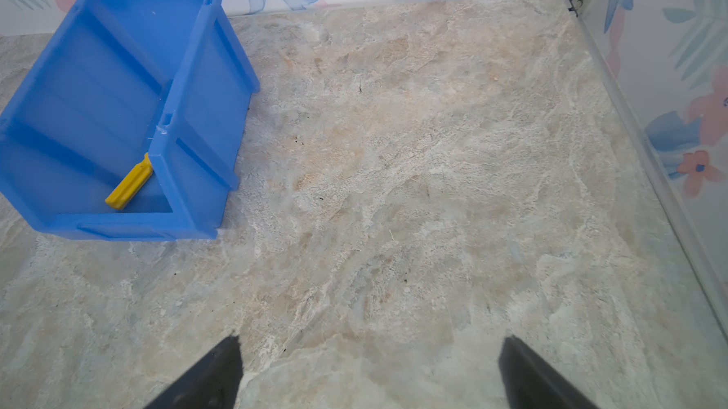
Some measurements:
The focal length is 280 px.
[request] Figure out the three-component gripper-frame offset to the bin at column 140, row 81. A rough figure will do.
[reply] 12in left, 2in up, 12in forward
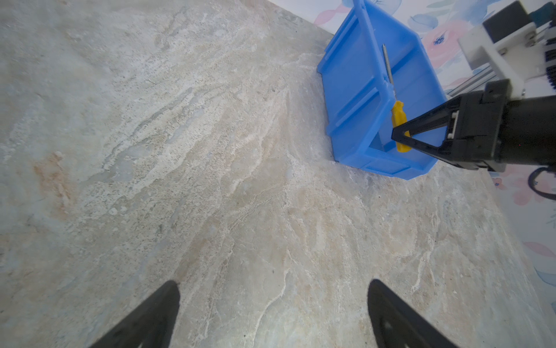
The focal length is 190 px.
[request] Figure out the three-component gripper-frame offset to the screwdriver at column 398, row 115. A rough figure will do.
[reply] 7in right, 1in up, 9in forward
